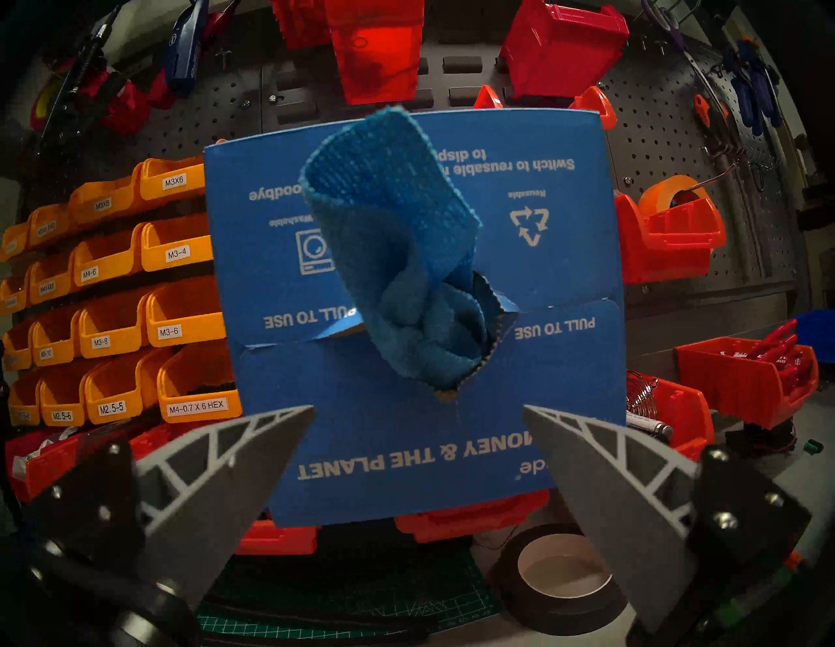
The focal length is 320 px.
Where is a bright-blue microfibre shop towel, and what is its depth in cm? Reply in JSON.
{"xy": [398, 253], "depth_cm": 9.1}
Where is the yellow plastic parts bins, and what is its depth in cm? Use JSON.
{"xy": [175, 243], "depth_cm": 28.2}
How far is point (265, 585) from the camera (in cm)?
25.7
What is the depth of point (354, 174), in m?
0.08
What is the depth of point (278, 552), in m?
0.20
